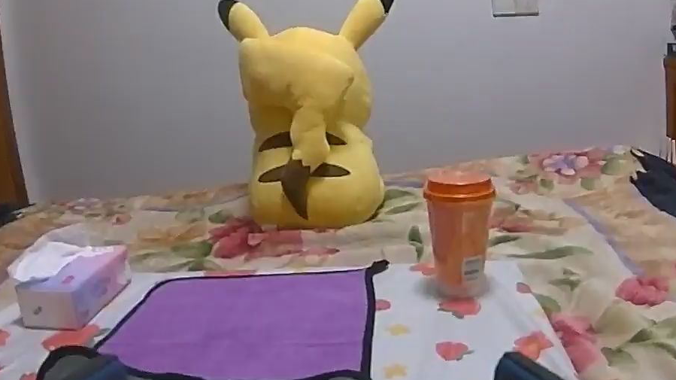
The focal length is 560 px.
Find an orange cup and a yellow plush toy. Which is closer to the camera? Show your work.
Orange cup: at (459, 197), depth ≈ 57.3 cm
Yellow plush toy: at (308, 92), depth ≈ 87.4 cm
Compare the depths: 57.3 < 87.4
Answer: orange cup
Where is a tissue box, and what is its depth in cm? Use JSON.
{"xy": [62, 302], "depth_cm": 60.5}
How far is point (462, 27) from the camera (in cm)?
177.2
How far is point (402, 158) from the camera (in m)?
1.94
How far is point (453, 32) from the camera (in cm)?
178.1
